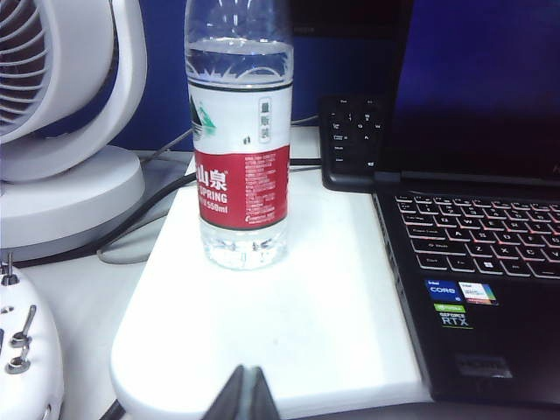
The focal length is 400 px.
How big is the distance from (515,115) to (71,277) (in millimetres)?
413

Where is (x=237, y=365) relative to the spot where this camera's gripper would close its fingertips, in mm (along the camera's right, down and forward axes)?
(-17, 44, 116)

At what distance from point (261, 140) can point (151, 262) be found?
0.123 metres

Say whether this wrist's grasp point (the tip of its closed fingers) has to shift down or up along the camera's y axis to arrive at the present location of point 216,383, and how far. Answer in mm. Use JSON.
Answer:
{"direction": "down", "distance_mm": 49}

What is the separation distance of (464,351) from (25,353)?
0.224 metres

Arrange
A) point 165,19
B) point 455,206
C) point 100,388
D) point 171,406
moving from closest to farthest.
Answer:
point 171,406
point 100,388
point 455,206
point 165,19

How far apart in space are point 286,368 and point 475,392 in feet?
0.300

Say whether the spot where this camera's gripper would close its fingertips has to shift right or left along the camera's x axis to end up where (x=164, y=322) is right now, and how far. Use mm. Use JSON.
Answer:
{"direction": "left", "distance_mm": 64}

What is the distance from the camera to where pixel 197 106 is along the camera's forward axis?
0.762ft

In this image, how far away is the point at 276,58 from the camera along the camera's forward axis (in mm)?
220

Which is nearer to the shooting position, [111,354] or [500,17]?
[111,354]

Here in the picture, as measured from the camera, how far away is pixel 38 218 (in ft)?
1.137

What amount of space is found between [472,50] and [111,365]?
0.335 m

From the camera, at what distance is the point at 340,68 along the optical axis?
0.559 meters

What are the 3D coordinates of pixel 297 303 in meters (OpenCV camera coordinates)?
(0.007, 0.059, 0.254)

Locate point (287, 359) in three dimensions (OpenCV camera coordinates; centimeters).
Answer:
(0.0, 8.0, 21.6)

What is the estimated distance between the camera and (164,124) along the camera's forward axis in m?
0.593

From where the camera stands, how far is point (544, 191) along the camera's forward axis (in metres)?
0.370

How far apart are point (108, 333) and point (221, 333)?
120mm

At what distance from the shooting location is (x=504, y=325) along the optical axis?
0.734ft

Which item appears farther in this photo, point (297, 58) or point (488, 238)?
point (297, 58)

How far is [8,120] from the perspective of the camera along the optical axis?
0.329 meters

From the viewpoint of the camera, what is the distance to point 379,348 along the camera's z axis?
0.733 ft

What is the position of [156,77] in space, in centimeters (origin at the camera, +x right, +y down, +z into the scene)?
(-18.4, -18.8, 56.0)

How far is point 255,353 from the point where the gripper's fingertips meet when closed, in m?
0.130

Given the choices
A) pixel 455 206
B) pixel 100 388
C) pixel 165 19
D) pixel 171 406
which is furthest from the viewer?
pixel 165 19

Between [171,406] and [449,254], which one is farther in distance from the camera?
[449,254]
